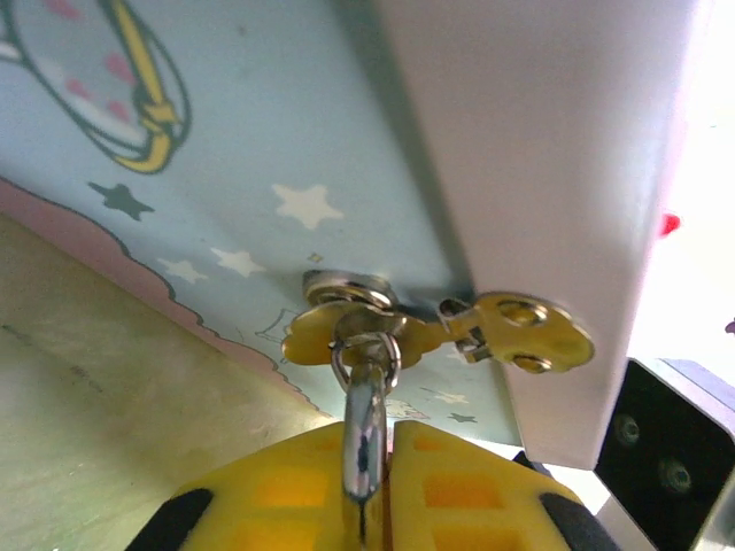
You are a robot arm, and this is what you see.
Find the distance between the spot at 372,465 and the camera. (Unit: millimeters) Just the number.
63
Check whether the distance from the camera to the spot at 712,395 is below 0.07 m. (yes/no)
No
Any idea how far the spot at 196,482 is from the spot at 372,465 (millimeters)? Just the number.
27
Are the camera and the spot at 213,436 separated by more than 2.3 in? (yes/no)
Yes
